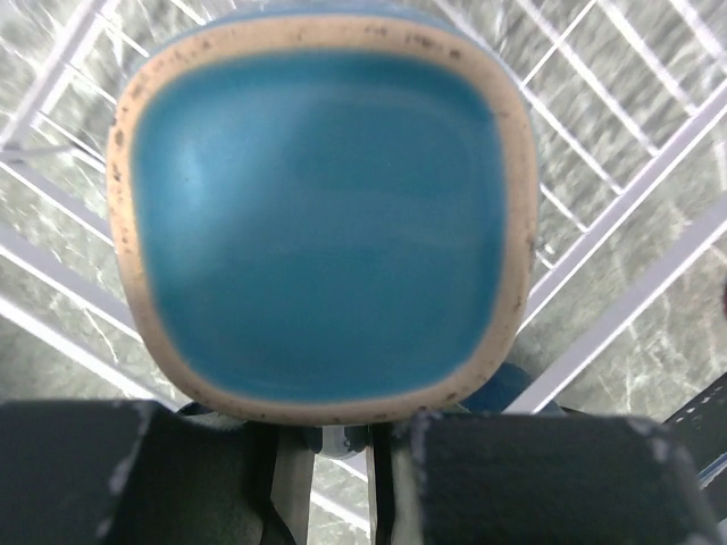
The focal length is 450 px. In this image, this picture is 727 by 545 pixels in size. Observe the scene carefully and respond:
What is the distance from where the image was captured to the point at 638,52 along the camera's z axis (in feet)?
0.861

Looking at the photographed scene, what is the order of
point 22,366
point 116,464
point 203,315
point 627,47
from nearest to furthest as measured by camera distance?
point 116,464 → point 203,315 → point 627,47 → point 22,366

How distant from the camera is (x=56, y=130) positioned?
9.80 inches

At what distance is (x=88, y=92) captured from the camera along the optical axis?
9.62 inches

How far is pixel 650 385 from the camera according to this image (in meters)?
0.341

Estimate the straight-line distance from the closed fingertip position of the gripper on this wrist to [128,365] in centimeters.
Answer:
21.7

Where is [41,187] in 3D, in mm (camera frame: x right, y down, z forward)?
(-188, -51, 258)

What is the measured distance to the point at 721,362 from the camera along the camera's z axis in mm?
340

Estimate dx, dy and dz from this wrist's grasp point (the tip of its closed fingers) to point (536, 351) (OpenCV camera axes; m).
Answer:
(0.133, 0.038, 0.172)

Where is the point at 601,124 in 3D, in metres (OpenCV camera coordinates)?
(0.149, -0.094, 0.274)

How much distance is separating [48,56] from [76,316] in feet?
0.502

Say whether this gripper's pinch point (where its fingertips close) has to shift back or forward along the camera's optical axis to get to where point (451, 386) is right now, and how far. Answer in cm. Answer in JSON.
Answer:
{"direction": "back", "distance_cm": 9.2}

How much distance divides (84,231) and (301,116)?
273 mm

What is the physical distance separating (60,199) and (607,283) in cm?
35.8

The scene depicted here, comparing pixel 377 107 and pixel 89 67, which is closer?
pixel 377 107

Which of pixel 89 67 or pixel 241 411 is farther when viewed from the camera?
pixel 89 67

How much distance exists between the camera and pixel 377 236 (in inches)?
2.06

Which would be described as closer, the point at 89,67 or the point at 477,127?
the point at 477,127

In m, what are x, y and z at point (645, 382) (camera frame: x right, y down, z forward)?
(0.219, 0.082, 0.339)

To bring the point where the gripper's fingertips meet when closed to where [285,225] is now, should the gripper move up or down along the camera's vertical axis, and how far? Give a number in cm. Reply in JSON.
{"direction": "up", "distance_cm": 2.4}

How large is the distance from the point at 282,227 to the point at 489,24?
0.254 m

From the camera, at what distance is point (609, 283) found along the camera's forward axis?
1.016 ft

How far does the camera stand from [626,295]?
0.647 ft

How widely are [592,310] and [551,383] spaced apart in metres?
0.138

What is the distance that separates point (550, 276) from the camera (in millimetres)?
302

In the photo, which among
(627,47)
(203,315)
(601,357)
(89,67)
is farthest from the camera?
(601,357)
